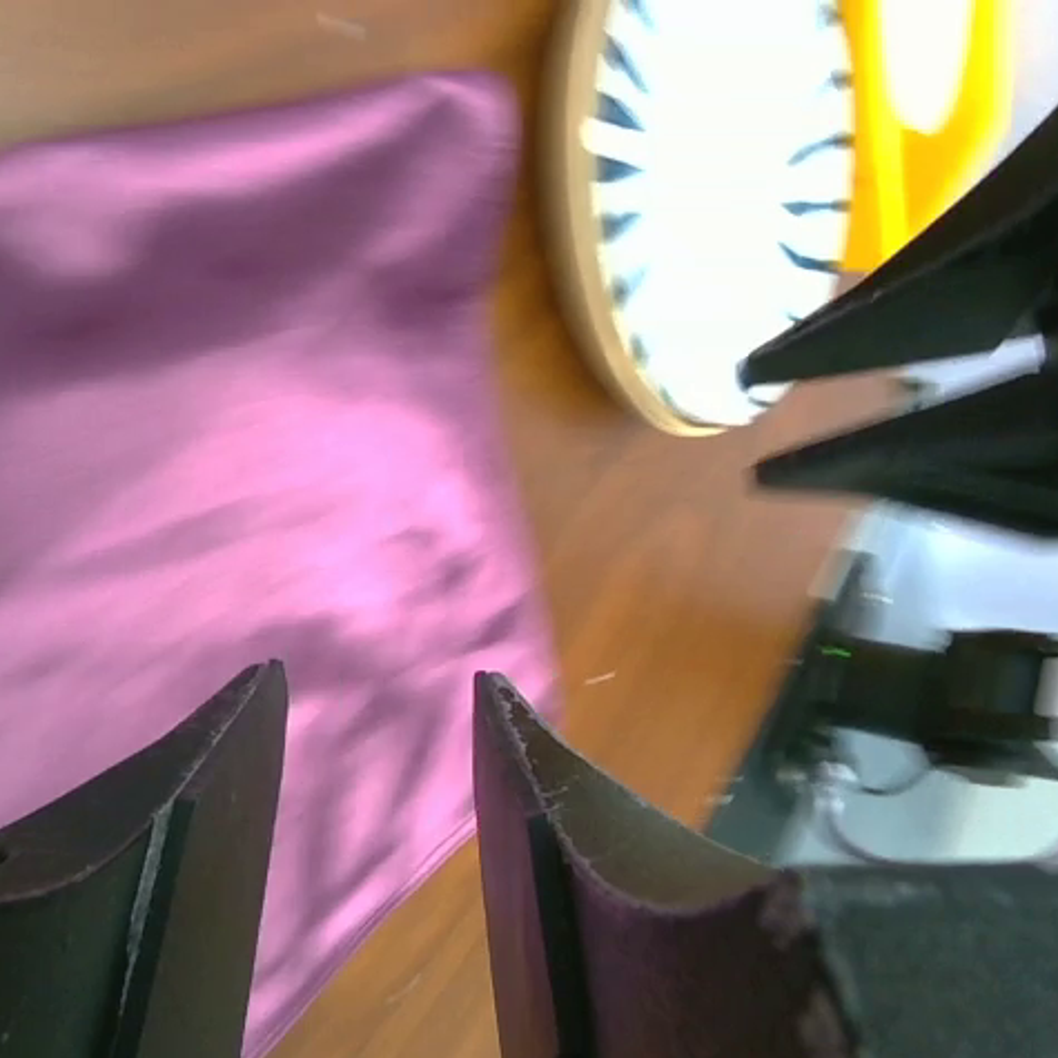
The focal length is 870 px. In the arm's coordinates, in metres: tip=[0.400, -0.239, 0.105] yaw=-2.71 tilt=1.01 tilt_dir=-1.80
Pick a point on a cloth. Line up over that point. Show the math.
Cloth: at (85, 424)
Where the gripper would land: (129, 610)
Offset right in the image: about -0.010 m
Offset up in the image: about 0.045 m
Image right, in the arm's axes = (cos(yaw), sin(yaw)) = (cos(-2.71), sin(-2.71)) = (-0.908, -0.418)
Image up, in the arm's axes = (-sin(yaw), cos(yaw)) = (0.418, -0.908)
Move = offset right * image right + offset up * image up = -0.010 * (-0.908, -0.418) + 0.045 * (0.418, -0.908) = (0.028, -0.037) m
Target = tip + move = (0.400, -0.239) + (0.028, -0.037) = (0.428, -0.276) m
Distance to move = sqrt(0.028^2 + (-0.037)^2) = 0.046 m
Lined up to begin with (within 0.02 m)? 0.046 >= 0.02, so no
